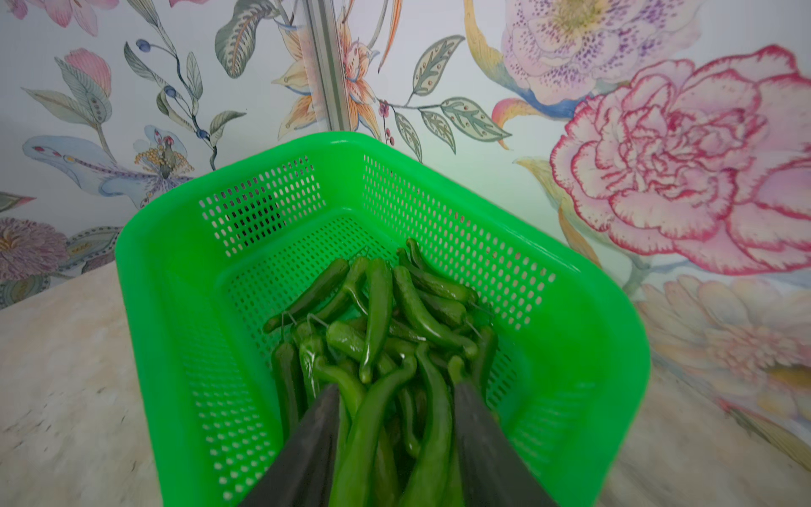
- I'm aiming for the loose peppers seen at (378, 308): left or right from here?
- left
- If you want to line up with the green basket seen at (167, 308), is it a left or a right move?
- left
- distance camera the loose peppers seen at (378, 308)
Report lengths in centimetres.
- roughly 20.6 cm
- In gripper-forward terms, how far away is the green basket seen at (167, 308) from the tips? Report lengths in centimetres.
- roughly 10.6 cm
